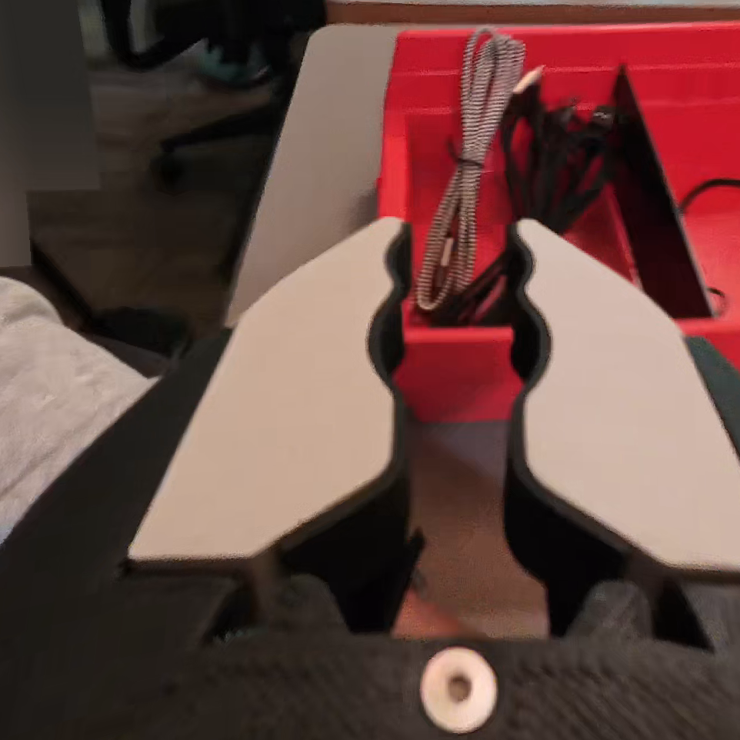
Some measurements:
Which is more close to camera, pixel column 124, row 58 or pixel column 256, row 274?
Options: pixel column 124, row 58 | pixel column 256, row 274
pixel column 256, row 274

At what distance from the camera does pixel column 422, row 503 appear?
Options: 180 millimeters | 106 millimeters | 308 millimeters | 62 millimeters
308 millimeters

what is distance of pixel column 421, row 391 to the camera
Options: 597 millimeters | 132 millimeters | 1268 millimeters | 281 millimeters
281 millimeters

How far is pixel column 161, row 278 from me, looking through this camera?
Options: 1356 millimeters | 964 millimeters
1356 millimeters

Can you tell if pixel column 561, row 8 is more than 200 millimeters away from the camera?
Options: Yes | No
Yes

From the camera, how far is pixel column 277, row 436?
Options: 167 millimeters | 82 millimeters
82 millimeters

